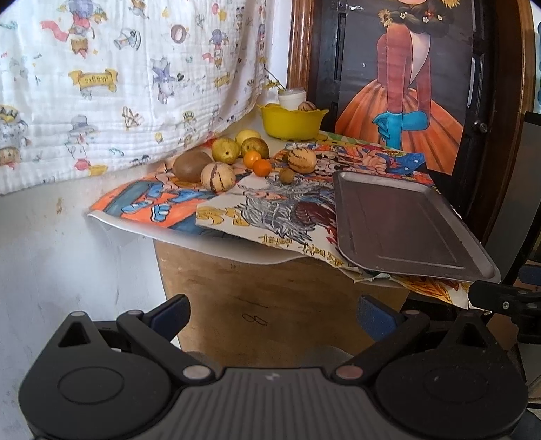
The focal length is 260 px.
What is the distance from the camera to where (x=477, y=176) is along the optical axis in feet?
3.035

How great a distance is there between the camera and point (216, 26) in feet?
1.293

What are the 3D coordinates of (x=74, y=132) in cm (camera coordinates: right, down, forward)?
(-22.4, -10.4, 22.3)

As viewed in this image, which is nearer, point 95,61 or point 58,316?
point 95,61

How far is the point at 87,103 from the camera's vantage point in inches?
8.83

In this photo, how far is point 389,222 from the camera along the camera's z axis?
1.069 feet

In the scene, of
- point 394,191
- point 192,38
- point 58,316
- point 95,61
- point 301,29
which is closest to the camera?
point 95,61

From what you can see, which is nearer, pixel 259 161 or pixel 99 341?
pixel 99 341

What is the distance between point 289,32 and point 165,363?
0.976m

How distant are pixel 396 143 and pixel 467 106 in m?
0.415

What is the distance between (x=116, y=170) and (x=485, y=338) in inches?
15.54

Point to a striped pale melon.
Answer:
(218, 177)

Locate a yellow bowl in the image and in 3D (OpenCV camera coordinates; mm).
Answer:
(292, 122), at (60, -274, 692)

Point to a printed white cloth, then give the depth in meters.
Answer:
[113, 77], 0.244 meters

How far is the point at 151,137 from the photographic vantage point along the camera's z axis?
34.2 cm

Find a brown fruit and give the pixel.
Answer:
[188, 164]

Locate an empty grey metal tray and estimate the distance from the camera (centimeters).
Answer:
(404,229), 31.1 centimeters

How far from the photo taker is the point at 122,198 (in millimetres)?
312

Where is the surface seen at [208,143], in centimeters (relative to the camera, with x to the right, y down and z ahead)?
(-14.1, -17.7, 56.8)

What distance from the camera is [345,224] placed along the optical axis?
285 millimetres

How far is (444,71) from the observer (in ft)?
2.619

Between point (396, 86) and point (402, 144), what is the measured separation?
0.260 meters
